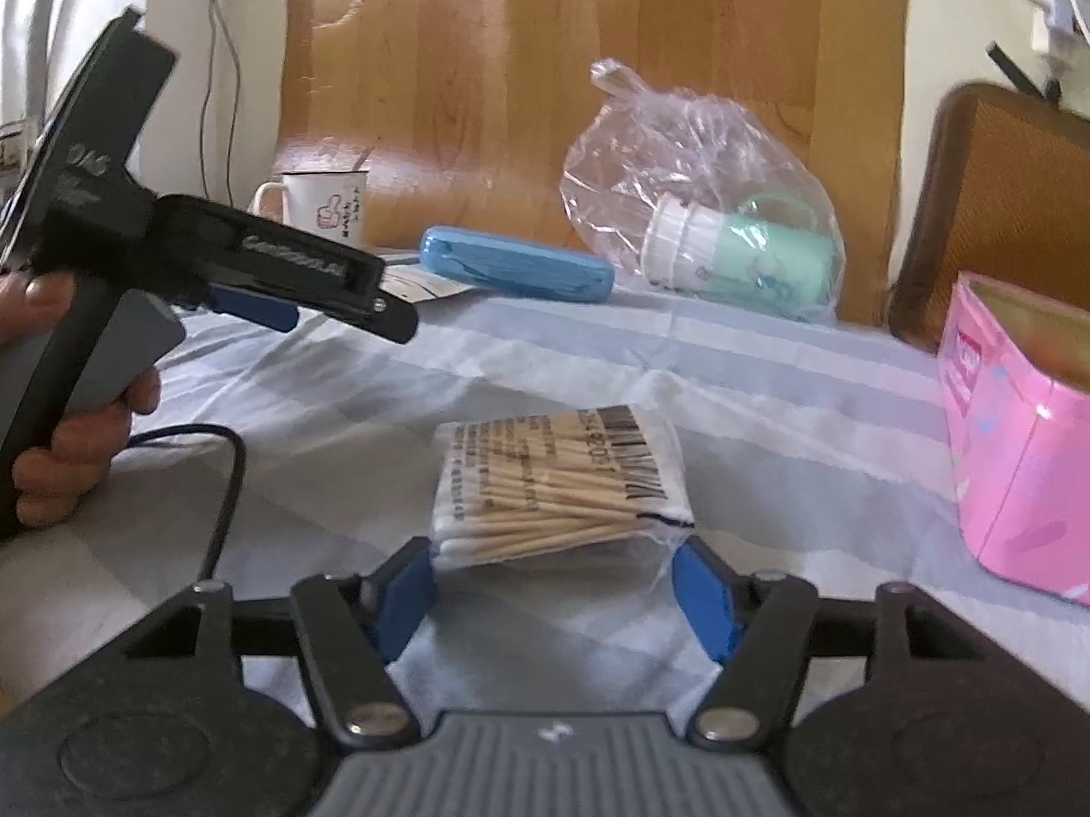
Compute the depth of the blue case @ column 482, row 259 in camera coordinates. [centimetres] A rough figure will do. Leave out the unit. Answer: 41
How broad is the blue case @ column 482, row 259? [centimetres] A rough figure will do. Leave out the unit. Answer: 4
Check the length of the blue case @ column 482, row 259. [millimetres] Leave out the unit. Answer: 141
